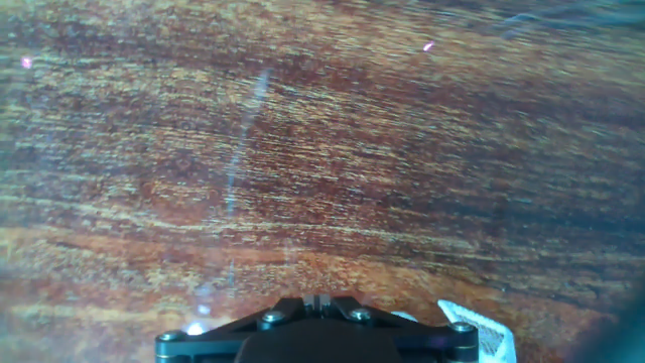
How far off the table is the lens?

10.7 inches.

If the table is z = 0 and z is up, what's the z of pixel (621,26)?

0.0 inches.

